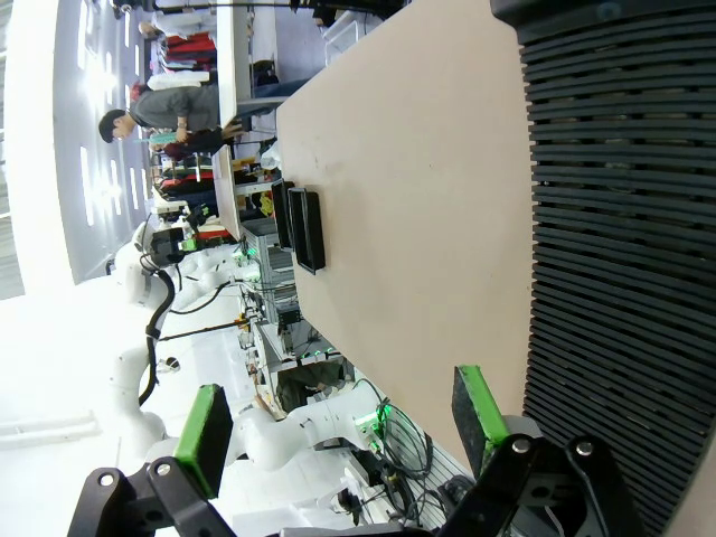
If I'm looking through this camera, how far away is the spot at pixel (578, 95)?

About 23.4 centimetres.

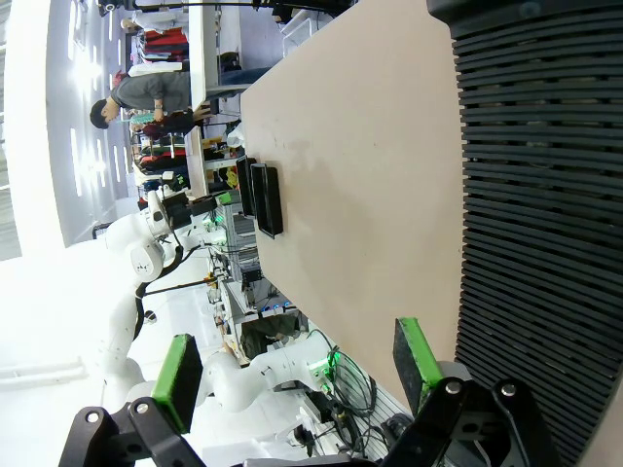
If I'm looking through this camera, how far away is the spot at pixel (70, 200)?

About 388.1 centimetres.

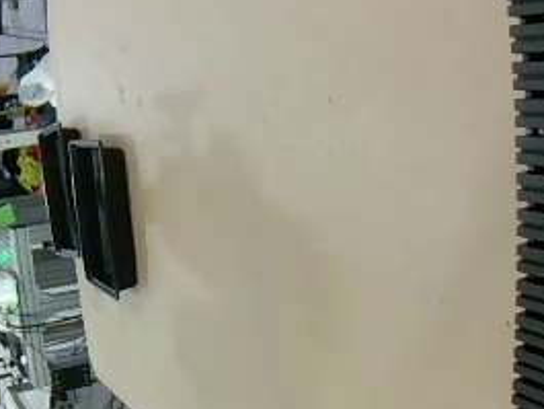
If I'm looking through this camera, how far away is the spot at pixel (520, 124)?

About 31.3 centimetres.

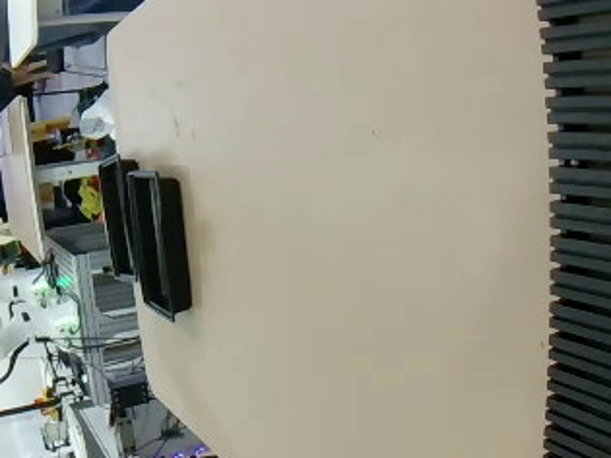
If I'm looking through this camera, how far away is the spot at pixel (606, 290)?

About 29.2 centimetres.

